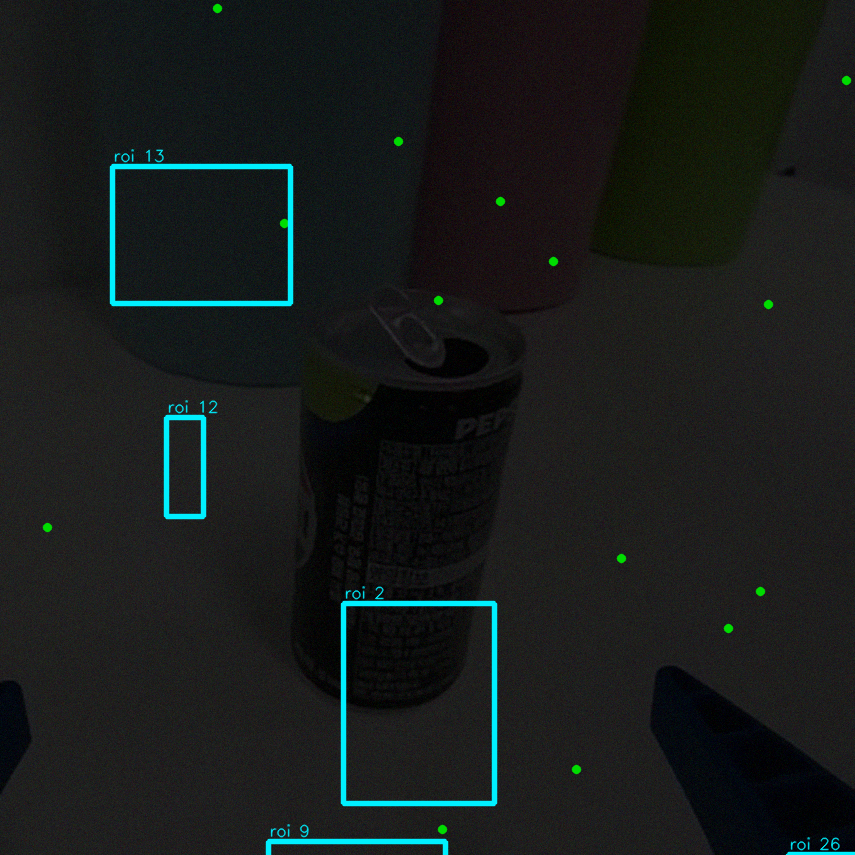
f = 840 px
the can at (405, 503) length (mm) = 112
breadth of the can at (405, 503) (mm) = 49
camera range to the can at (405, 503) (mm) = 192
